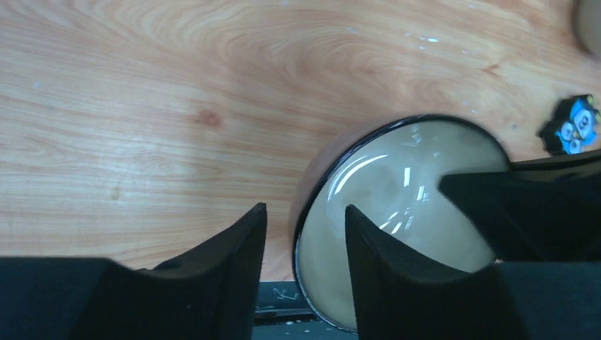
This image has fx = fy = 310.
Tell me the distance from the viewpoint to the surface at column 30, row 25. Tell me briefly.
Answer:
Roughly 16.6cm from the viewpoint.
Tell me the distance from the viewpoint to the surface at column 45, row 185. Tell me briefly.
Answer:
Roughly 17.6cm from the viewpoint.
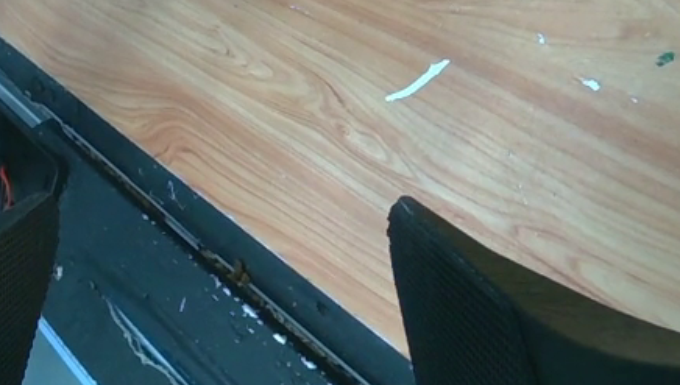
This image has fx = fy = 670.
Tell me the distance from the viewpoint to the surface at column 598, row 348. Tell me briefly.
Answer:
Roughly 7.2cm from the viewpoint.
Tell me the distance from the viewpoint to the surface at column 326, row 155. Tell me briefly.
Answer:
Roughly 32.8cm from the viewpoint.
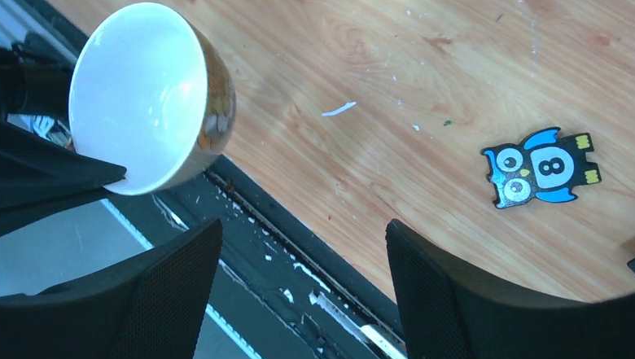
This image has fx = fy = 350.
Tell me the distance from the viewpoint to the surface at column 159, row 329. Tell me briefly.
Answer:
Roughly 9.1cm from the viewpoint.
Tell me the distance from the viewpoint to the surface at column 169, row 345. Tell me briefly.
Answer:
Roughly 9.8cm from the viewpoint.
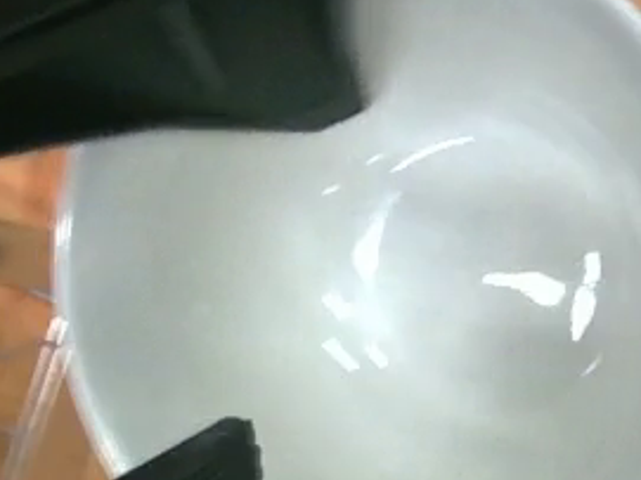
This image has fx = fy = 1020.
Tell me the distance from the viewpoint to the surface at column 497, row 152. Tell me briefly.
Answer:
Roughly 19.1cm from the viewpoint.
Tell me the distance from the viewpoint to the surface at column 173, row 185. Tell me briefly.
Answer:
Roughly 19.4cm from the viewpoint.
